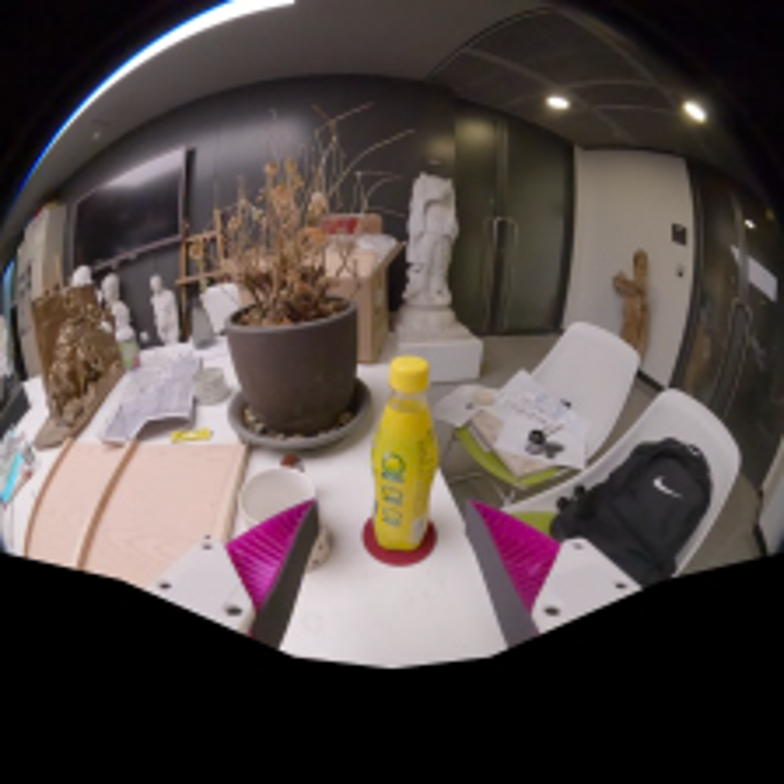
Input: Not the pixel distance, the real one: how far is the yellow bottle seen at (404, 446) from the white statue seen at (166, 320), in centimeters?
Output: 256.8cm
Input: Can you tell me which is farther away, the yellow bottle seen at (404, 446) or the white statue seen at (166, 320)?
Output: the white statue
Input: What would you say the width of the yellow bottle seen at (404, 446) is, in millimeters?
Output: 54mm
